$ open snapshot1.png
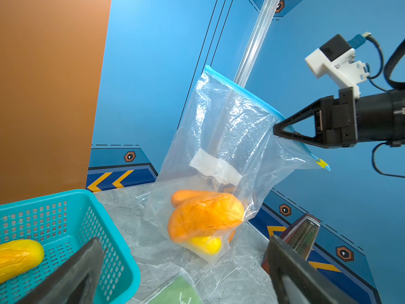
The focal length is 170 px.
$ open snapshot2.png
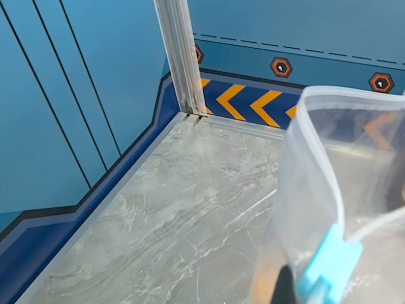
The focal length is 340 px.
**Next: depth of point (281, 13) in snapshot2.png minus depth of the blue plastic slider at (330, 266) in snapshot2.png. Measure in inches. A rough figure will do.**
by 20 inches

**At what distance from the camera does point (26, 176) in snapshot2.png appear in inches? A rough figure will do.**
The depth is 21 inches.

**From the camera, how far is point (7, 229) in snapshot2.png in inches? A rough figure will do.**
Looks like 21 inches.

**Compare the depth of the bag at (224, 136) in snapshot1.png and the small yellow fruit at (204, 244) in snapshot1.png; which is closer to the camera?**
The closer one is the bag.

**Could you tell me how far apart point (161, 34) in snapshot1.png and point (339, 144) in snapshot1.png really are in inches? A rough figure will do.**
It comes to 20 inches.

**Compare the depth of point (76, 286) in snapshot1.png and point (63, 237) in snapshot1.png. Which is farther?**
Point (63, 237) in snapshot1.png is more distant.

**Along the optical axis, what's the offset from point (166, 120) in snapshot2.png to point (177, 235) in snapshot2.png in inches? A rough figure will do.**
Estimated -9 inches.

